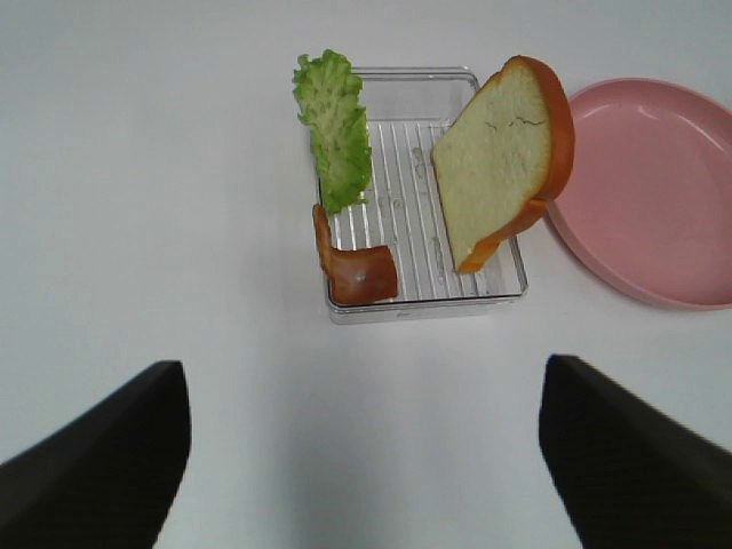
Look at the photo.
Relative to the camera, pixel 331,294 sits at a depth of 35.8 cm.
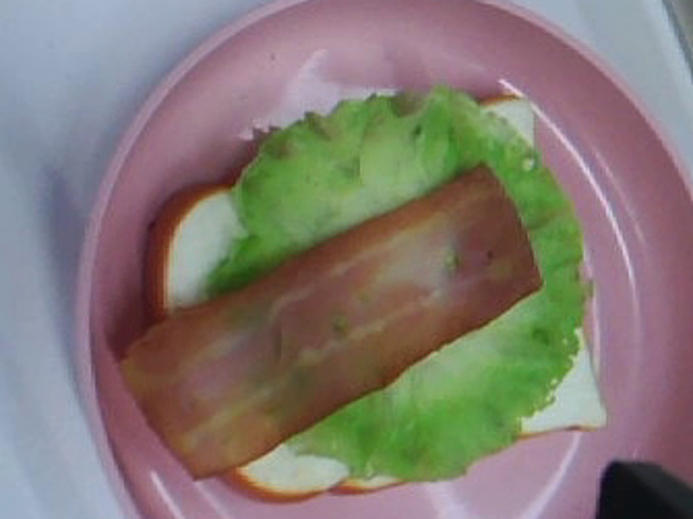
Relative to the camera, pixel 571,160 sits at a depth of 34.4 cm.
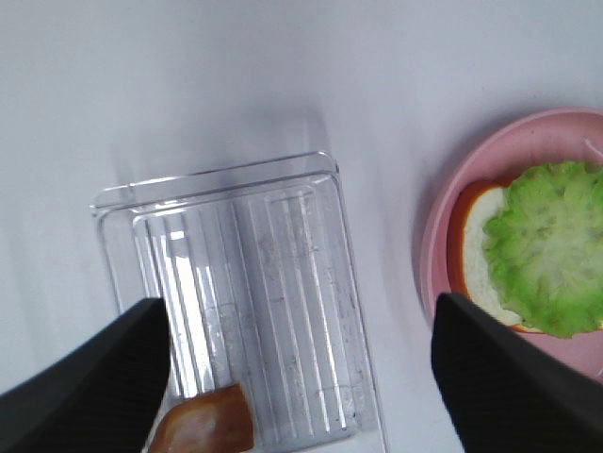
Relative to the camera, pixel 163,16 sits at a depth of 28.8 cm.
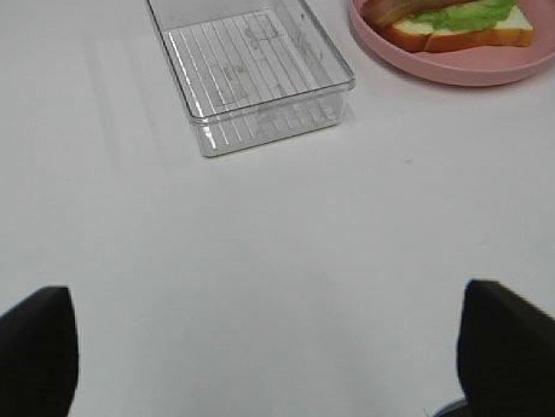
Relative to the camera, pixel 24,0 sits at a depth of 59.1 cm.
